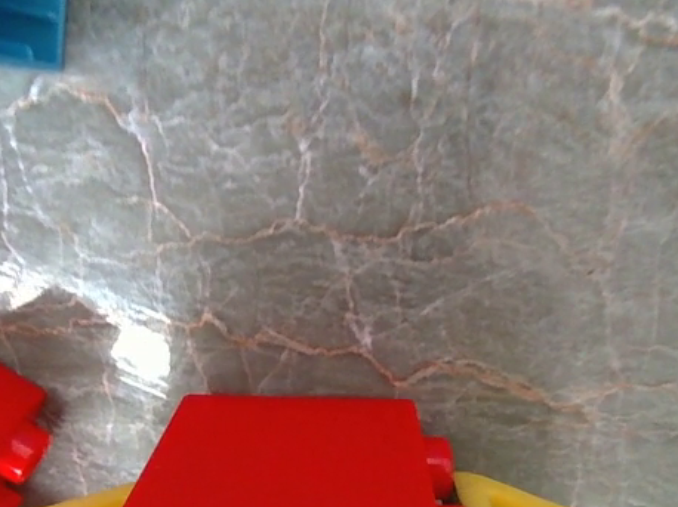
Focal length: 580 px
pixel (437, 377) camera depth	3.7 in
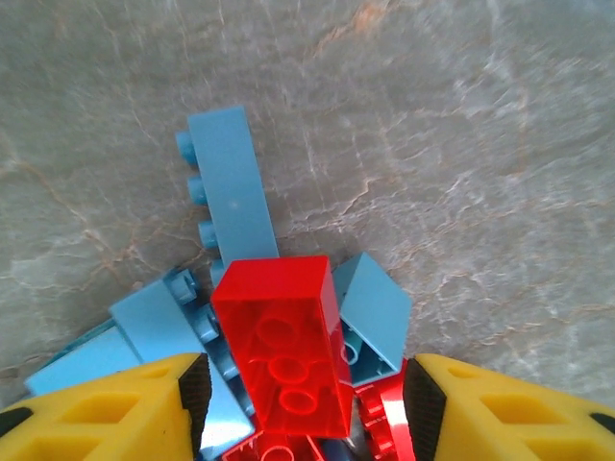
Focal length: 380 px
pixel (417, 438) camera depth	3.4 in
